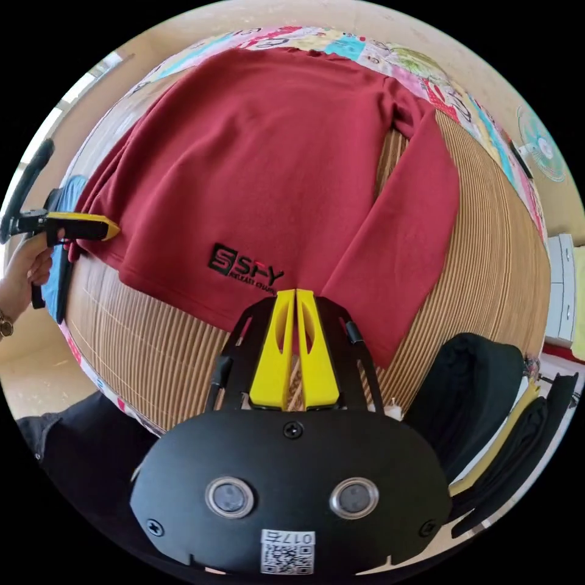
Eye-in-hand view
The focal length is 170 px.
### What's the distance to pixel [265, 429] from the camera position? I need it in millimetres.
The camera is 44 millimetres from pixel [265, 429].

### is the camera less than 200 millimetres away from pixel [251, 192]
yes

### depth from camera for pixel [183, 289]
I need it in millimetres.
Roughly 109 millimetres.

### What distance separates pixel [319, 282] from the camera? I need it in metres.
About 0.118 metres.

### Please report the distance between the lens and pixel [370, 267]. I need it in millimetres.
Pixel [370, 267] sits about 119 millimetres away.

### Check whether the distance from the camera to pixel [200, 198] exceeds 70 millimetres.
yes

